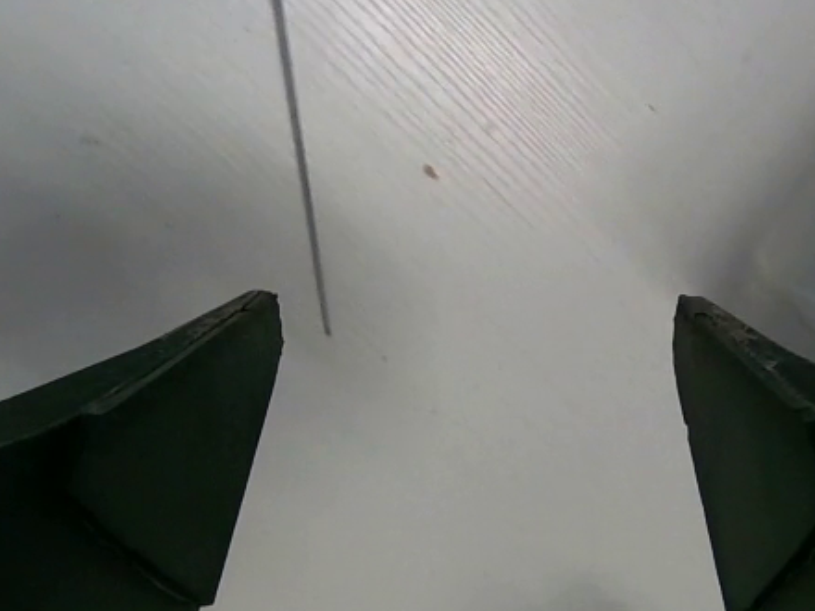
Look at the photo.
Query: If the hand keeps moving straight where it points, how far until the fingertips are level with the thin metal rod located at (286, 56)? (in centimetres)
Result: 13 centimetres
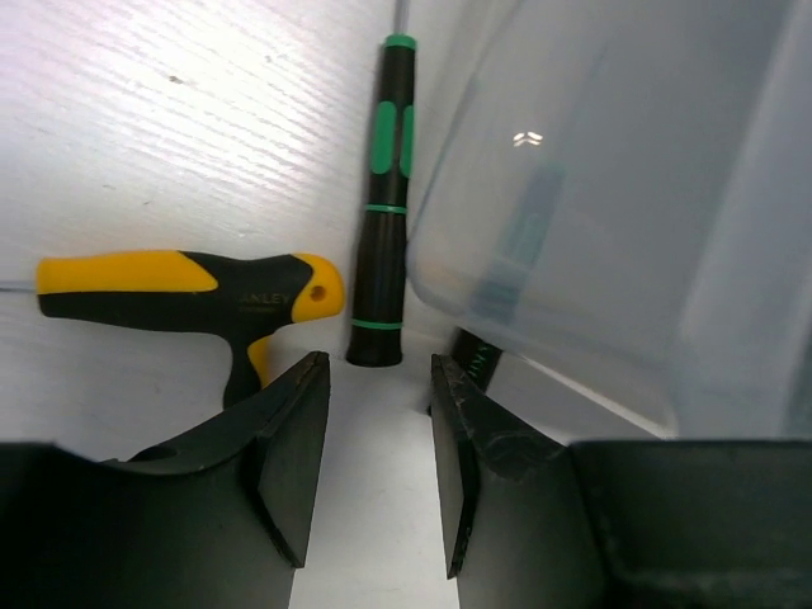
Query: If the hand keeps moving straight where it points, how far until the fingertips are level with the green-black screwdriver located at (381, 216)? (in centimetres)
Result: 3 centimetres
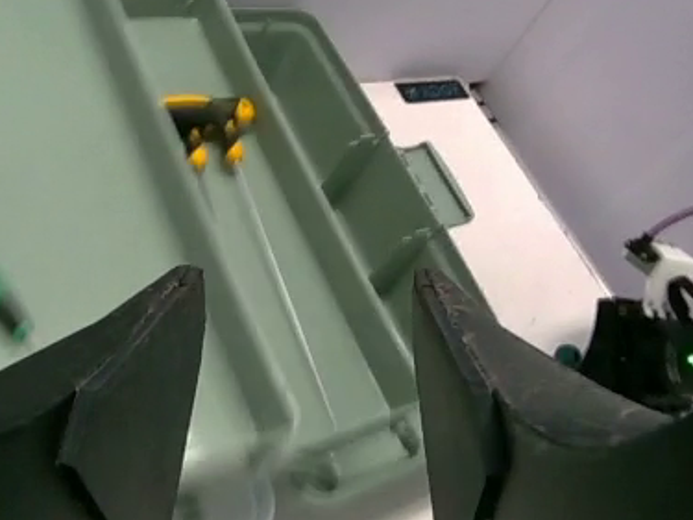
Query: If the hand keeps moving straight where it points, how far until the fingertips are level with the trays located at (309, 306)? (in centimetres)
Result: 17 centimetres
